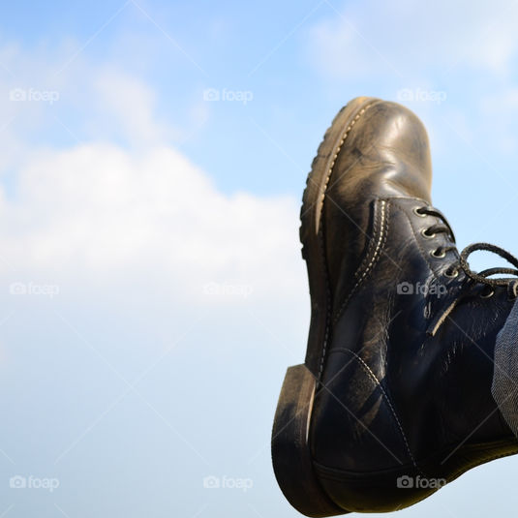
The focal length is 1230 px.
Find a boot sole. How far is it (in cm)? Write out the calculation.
Pixel: (317, 341)
Opposite edges: (293, 506), (351, 100)
Apparent size = √((351 − 293)² + (506 − 100)²) = 410 px
Physical size ≈ 31.4 cm
Distance = focal length × physical size ÷ apparent size = 1230 × 31.4 ÷ 410 = 94.2 cm
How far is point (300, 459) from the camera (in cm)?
91.2
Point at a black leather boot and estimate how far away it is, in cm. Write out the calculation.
Pixel: (387, 329)
Opposite edges: (384, 103), (387, 509)
Apparent size = √((387 − 384)² + (509 − 103)²) = 406 px
Physical size ≈ 30.1 cm
Distance = focal length × physical size ÷ apparent size = 1230 × 30.1 ÷ 406 = 91.2 cm
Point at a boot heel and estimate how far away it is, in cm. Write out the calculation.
Pixel: (297, 445)
Opposite edges: (288, 368), (307, 515)
Apparent size = √((307 − 288)² + (515 − 368)²) = 148 px
Physical size ≈ 11.2 cm
Distance = focal length × physical size ÷ apparent size = 1230 × 11.2 ÷ 148 = 93.1 cm
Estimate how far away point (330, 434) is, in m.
0.897
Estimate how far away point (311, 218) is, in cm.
101.1
